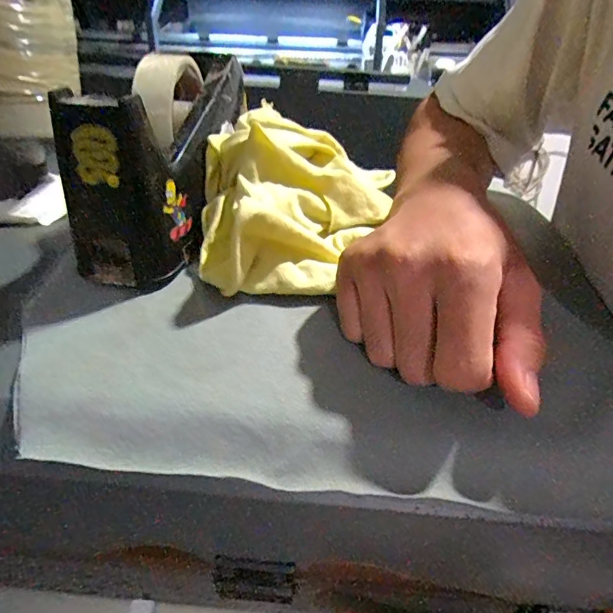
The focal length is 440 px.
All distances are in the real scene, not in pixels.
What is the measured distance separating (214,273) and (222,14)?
167.2 centimetres

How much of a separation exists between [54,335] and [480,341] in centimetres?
20.7

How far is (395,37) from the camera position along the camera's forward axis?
150.4 centimetres

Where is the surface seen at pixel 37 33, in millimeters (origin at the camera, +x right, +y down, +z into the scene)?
(-165, -168, 269)

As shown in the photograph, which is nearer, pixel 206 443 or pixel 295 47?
pixel 206 443

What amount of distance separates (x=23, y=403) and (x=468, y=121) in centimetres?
37.7

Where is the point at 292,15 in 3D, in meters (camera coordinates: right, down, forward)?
(-0.050, -1.049, 1.575)

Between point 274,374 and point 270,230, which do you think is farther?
point 270,230

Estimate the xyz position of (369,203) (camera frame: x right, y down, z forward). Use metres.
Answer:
(0.042, -0.070, 0.294)

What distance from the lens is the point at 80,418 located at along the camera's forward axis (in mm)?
196

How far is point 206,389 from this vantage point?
0.675ft

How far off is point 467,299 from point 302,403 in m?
0.087

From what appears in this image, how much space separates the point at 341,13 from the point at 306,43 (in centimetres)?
17.3

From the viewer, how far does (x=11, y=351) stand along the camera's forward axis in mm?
222

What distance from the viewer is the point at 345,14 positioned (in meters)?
1.644

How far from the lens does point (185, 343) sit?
0.748ft

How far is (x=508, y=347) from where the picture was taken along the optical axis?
0.190 metres

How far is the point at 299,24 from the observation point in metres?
1.594

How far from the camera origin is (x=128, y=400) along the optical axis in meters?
0.201

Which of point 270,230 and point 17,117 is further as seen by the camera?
point 17,117

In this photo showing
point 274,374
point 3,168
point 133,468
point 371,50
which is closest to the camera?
point 133,468

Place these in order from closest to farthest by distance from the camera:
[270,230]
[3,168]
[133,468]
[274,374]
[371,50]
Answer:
[133,468] → [274,374] → [270,230] → [3,168] → [371,50]

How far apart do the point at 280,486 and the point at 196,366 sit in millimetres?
70
